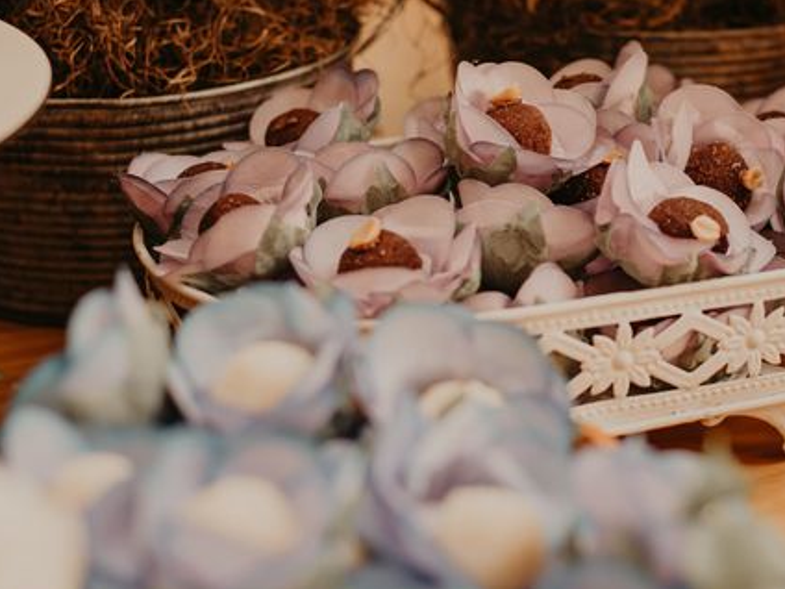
**The white coconut sweet at <491, 538> width? Round it. Use a full sentence.**
The physical width of the white coconut sweet at <491, 538> comes out to 3 cm.

**In the actual world, the white coconut sweet at <491, 538> is how far from the purple flower-shaped candy wrapper at <393, 256>? Round it. Use a full sentence.**
Going straight from the white coconut sweet at <491, 538> to the purple flower-shaped candy wrapper at <393, 256> covers 15 cm.

**Let me know the length of the purple flower-shaped candy wrapper at <393, 256>. Round it. Use a full sentence.**
The length of the purple flower-shaped candy wrapper at <393, 256> is about 6 cm.

